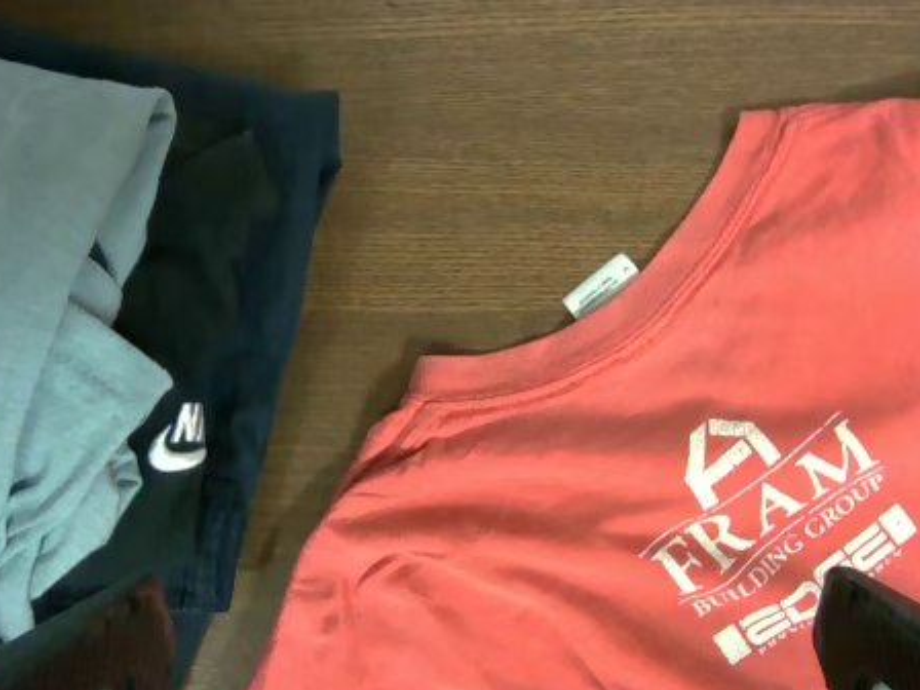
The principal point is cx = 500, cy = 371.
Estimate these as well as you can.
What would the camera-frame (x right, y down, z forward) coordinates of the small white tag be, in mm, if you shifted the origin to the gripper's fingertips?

(52, -75, 189)

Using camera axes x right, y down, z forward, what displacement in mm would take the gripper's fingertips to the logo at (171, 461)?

(-115, -2, 141)

